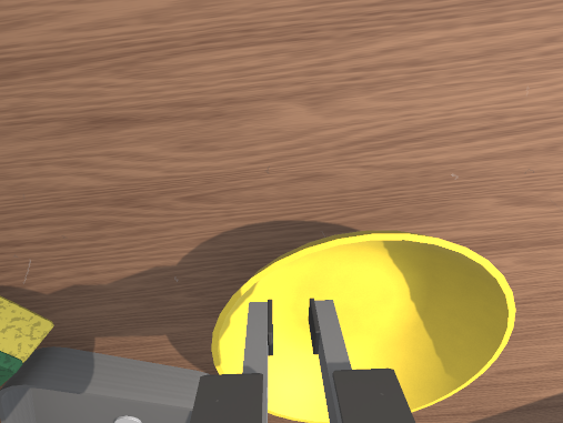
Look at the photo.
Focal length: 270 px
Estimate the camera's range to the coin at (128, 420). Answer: Approx. 23 cm
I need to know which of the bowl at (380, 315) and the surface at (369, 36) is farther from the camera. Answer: The bowl at (380, 315)
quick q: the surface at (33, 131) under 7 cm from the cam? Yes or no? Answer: No
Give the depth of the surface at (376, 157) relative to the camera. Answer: Approx. 12 cm
